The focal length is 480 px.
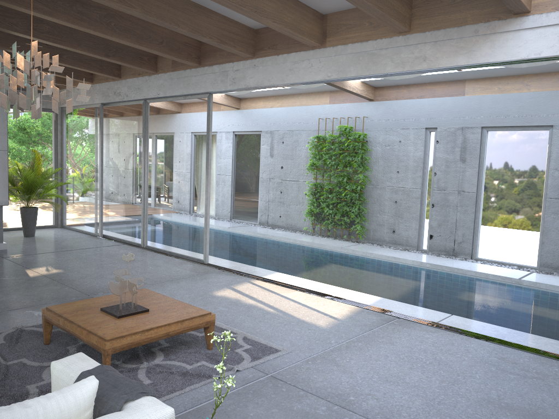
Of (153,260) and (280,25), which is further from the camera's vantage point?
(153,260)

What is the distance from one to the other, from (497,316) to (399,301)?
3.82 ft

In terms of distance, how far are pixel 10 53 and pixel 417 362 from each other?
334 inches

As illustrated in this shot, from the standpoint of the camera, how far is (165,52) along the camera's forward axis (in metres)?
7.01

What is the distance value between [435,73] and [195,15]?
16.1 feet

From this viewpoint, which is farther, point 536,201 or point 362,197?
point 362,197

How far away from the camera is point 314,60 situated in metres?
6.06

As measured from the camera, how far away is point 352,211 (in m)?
10.7

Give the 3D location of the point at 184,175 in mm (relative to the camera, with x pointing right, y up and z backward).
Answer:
(-1597, 575, -8161)

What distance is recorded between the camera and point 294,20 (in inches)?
217

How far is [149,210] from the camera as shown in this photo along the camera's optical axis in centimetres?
891

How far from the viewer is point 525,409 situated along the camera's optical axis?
11.4ft

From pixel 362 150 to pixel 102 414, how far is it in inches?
346

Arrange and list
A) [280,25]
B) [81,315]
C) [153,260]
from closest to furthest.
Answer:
[81,315], [280,25], [153,260]

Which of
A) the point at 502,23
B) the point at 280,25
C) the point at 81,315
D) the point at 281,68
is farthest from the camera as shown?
the point at 281,68

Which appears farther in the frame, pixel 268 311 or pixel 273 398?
pixel 268 311

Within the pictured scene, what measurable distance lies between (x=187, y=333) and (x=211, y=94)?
421 cm

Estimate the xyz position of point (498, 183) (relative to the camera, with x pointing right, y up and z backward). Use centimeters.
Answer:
(398, 47, -880)

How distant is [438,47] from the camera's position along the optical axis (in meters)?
4.98

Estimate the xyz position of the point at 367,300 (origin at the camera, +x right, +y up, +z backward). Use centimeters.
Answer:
(111, -116, -612)

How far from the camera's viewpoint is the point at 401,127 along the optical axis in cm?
996

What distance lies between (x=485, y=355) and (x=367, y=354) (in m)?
1.10

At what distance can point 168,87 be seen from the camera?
26.6 ft
